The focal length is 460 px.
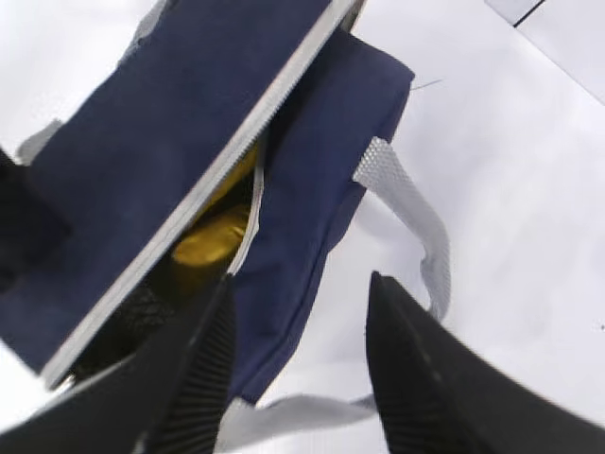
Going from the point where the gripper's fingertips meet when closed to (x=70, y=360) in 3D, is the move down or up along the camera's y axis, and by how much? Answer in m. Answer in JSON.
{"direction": "down", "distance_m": 0.034}

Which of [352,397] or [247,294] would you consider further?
[352,397]

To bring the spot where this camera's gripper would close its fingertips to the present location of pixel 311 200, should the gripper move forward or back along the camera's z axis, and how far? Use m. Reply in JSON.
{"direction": "forward", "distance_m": 0.059}

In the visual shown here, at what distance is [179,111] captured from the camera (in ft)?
0.567

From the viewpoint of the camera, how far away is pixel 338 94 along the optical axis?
7.44 inches

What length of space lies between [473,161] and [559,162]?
0.083 metres

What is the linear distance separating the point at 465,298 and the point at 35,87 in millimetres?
397

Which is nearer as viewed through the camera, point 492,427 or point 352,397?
point 492,427

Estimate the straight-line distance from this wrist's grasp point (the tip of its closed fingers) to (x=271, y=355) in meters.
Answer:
0.057

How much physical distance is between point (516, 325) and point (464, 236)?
8.8cm

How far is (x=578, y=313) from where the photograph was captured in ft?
1.354

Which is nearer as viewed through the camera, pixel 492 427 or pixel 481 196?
pixel 492 427

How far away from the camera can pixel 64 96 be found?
37.9 centimetres

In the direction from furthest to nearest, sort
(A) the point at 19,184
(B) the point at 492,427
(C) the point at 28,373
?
(C) the point at 28,373, (A) the point at 19,184, (B) the point at 492,427

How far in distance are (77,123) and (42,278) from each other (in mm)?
60

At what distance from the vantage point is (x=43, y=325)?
18.1 centimetres

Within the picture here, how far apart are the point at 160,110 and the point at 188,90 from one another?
0.042 ft

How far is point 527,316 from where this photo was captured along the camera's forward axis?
40.6 cm

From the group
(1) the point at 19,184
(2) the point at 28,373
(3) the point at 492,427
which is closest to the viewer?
(3) the point at 492,427

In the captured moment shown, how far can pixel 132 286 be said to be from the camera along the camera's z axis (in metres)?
0.176

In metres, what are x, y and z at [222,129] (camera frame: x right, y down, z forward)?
(-0.030, -0.030, 0.172)

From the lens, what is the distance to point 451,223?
409mm

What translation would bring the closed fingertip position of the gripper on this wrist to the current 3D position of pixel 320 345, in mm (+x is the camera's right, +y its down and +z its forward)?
(15, 86, 260)

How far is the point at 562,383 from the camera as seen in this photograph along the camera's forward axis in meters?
0.402

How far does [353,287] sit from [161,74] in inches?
10.35

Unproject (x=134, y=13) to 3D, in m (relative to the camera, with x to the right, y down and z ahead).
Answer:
(-0.144, -0.166, 0.396)

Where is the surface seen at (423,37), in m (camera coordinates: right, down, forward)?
(0.110, -0.160, 0.432)
